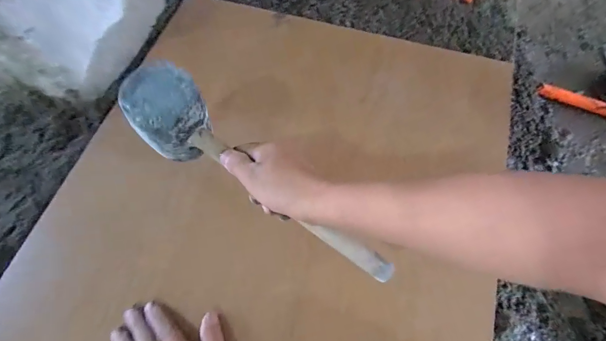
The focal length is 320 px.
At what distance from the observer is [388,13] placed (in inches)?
23.24

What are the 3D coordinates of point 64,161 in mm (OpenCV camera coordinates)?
(-367, -14, 500)

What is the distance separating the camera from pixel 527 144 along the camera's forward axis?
1.702 feet

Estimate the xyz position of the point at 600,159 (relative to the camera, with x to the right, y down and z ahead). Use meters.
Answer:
(0.502, -0.019, 0.544)

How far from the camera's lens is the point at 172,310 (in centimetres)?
38.9

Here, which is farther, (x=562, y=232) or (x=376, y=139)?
(x=376, y=139)

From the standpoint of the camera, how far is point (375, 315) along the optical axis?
395mm

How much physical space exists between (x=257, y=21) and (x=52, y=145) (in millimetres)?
391

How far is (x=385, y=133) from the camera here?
489 mm

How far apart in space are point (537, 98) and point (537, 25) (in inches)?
7.41

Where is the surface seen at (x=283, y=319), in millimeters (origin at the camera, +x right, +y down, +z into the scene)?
(-24, 180, 391)

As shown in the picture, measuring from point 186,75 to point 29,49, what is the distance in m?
0.247

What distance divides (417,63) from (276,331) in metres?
0.449

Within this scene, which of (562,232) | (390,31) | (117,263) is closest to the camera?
(562,232)

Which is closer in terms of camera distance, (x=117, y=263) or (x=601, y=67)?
(x=117, y=263)

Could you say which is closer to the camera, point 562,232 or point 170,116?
point 562,232

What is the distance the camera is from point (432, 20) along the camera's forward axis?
22.62 inches

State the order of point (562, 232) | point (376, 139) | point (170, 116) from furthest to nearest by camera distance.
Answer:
1. point (376, 139)
2. point (170, 116)
3. point (562, 232)

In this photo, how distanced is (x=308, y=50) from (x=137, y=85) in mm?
294

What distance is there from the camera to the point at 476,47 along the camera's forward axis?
1.837 ft

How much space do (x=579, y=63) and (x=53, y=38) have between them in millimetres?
863

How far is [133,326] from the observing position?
378 mm

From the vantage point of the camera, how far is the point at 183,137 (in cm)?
35.1
